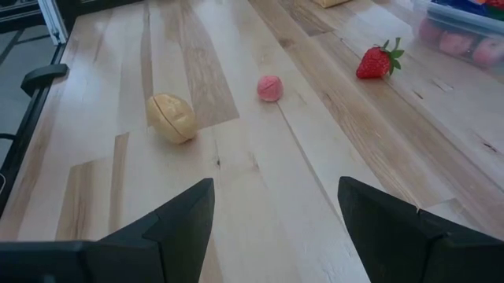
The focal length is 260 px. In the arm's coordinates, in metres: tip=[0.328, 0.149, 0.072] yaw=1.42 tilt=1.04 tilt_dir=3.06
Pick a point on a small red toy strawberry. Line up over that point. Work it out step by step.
Small red toy strawberry: at (379, 63)
Where the gripper would land: (280, 251)
Offset right in the picture: about 0.116 m
Offset up in the picture: about 0.182 m
Picture right, in the arm's axes = (cos(yaw), sin(yaw)) = (cos(1.42), sin(1.42)) = (0.150, 0.989)
Picture up, in the arm's axes = (-sin(yaw), cos(yaw)) = (-0.989, 0.150)
Move = offset right * picture right + offset up * picture up = 0.116 * (0.150, 0.989) + 0.182 * (-0.989, 0.150) = (-0.163, 0.142) m
Goal = tip + move = (0.328, 0.149) + (-0.163, 0.142) = (0.165, 0.291) m
Distance to move = sqrt((-0.163)^2 + 0.142^2) = 0.216 m
Lined up before the move (within 0.02 m)? 0.216 >= 0.02, so no
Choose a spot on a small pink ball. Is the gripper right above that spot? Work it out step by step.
Small pink ball: at (270, 86)
Where the gripper would land: (280, 251)
Offset right in the picture: about 0.000 m
Offset up in the picture: about 0.162 m
Picture right, in the arm's axes = (cos(yaw), sin(yaw)) = (cos(1.42), sin(1.42)) = (0.150, 0.989)
Picture up, in the arm's axes = (-sin(yaw), cos(yaw)) = (-0.989, 0.150)
Move = offset right * picture right + offset up * picture up = 0.000 * (0.150, 0.989) + 0.162 * (-0.989, 0.150) = (-0.160, 0.024) m
Goal = tip + move = (0.328, 0.149) + (-0.160, 0.024) = (0.168, 0.173) m
Distance to move = sqrt((-0.160)^2 + 0.024^2) = 0.162 m
Lined up (within 0.02 m)? 0.162 >= 0.02, so no
